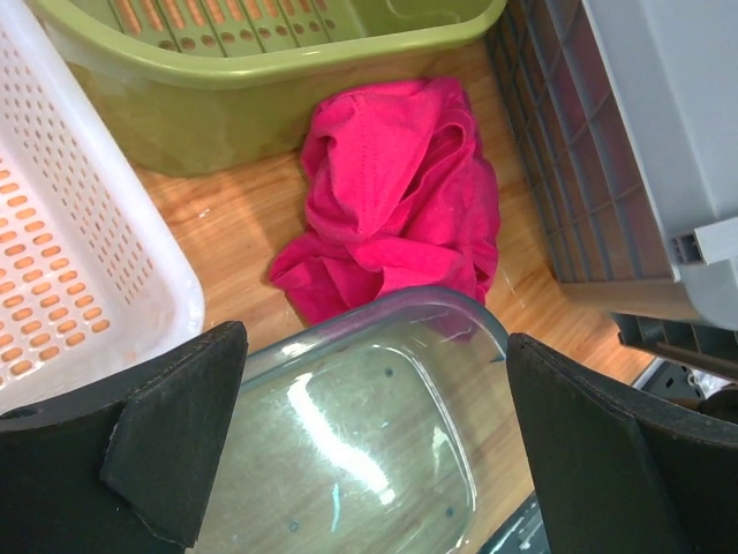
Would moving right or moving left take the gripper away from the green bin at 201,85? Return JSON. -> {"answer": "right"}
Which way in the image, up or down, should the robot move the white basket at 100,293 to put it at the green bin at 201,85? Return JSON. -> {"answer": "up"}
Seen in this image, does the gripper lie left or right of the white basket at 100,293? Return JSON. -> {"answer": "right"}
